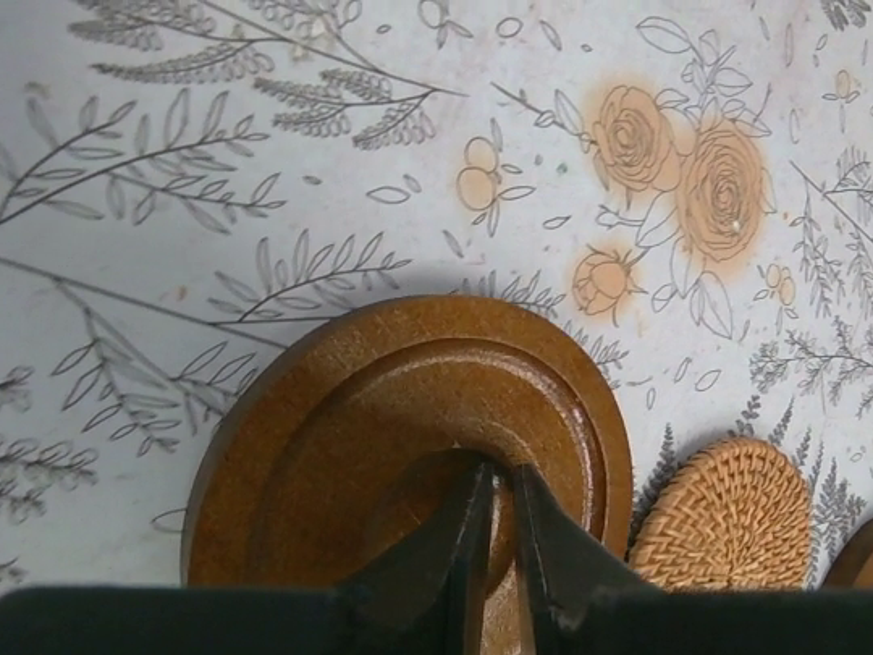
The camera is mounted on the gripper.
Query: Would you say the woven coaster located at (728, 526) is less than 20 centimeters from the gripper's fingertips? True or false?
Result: True.
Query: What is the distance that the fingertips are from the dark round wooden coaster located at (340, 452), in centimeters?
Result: The dark round wooden coaster located at (340, 452) lies roughly 4.1 centimeters from the fingertips.
